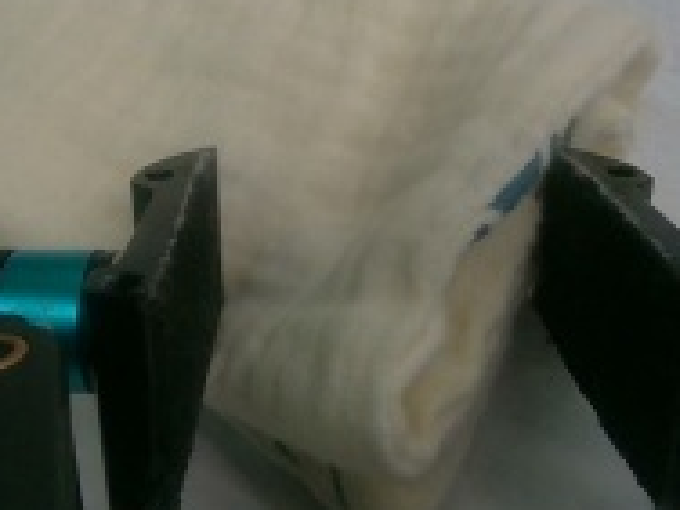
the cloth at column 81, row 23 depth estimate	11.0 cm
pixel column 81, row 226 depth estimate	9.5 cm
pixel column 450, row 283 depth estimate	8.0 cm
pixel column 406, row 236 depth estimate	8.2 cm
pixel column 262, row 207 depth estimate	9.5 cm
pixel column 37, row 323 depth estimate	6.7 cm
